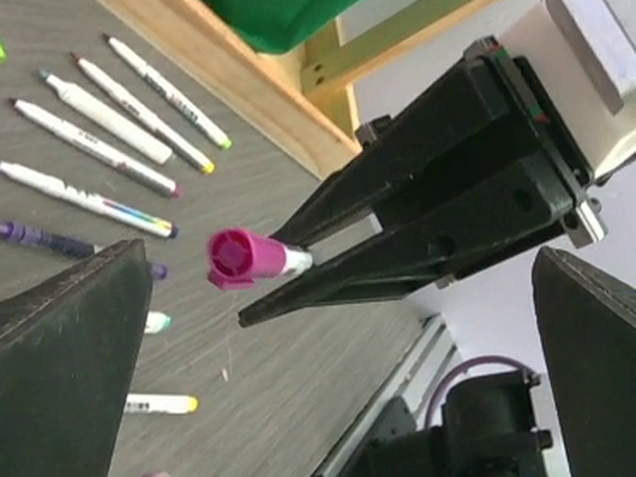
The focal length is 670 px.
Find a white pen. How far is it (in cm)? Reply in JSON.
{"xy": [69, 93], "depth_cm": 42.1}
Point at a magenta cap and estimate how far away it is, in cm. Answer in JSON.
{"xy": [244, 256], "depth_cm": 15.3}
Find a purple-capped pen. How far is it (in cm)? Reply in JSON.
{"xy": [16, 232], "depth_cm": 34.3}
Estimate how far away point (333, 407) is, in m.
0.542
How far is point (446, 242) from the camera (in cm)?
23.4
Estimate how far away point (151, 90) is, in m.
0.510
